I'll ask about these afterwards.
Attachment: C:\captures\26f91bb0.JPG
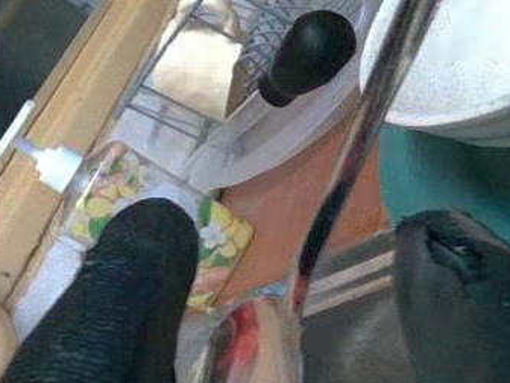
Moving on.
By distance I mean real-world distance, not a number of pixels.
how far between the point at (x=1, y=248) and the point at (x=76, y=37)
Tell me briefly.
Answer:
Looks like 28.4 centimetres.
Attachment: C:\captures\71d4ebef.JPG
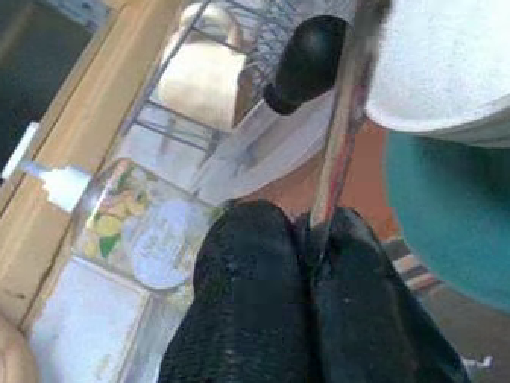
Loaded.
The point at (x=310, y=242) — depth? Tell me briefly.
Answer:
Estimated at 8.0 centimetres.
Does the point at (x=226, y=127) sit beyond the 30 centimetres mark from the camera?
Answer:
yes
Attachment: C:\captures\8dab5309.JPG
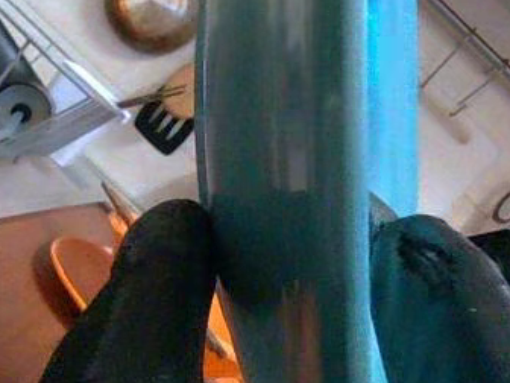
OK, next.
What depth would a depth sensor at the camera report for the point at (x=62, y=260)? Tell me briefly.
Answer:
Looks like 44.0 centimetres.
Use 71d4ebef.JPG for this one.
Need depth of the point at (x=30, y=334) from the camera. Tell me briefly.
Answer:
Depth: 46.1 centimetres.
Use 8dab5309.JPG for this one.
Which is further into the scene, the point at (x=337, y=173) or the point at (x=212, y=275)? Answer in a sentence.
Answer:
The point at (x=212, y=275) is further away.
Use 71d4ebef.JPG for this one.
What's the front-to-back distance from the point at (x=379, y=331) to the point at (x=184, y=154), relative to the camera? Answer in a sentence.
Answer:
It's 51.5 centimetres deeper.
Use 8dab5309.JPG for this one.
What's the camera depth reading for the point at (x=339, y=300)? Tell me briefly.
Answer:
7.2 centimetres or so.
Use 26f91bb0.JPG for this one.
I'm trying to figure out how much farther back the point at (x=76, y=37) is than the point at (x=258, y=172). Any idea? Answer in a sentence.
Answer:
My estimate is 21.9 centimetres.
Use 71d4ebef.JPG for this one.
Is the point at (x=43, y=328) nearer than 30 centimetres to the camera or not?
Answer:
no
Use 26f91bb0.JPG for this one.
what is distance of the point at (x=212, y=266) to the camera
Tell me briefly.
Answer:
About 42.3 centimetres.
